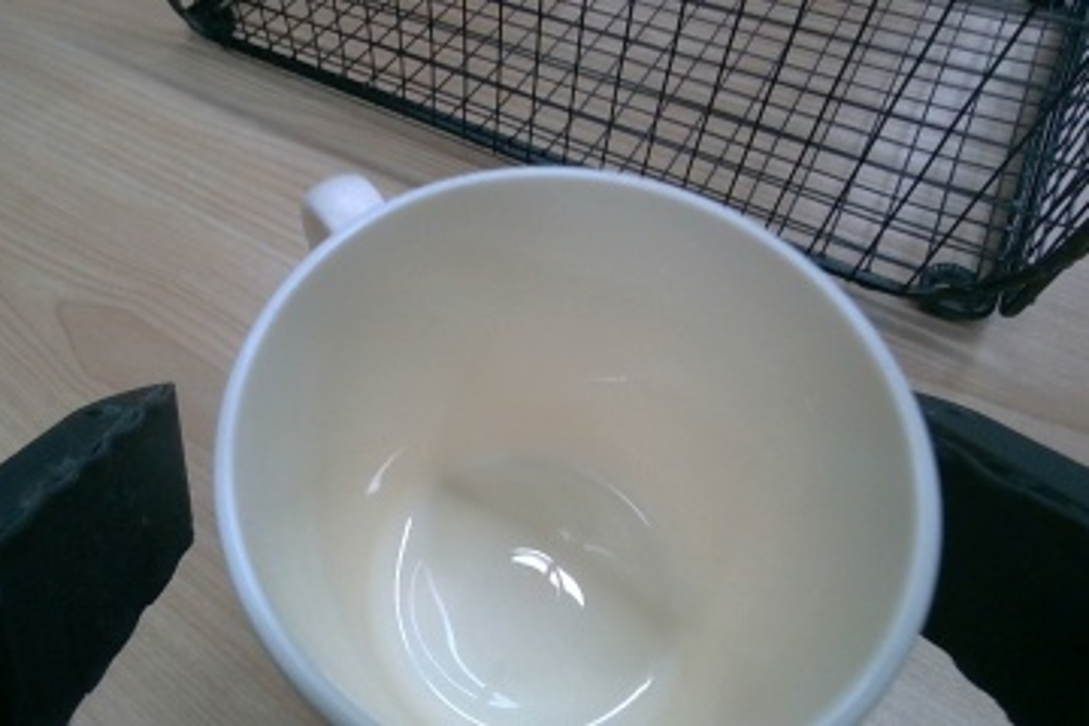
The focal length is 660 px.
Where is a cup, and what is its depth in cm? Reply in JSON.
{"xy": [579, 491], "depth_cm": 13.4}
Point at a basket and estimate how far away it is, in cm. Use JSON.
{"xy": [899, 161], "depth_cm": 21.5}
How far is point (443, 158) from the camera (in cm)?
23.5
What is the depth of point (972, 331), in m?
0.183
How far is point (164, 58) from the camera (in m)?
0.281
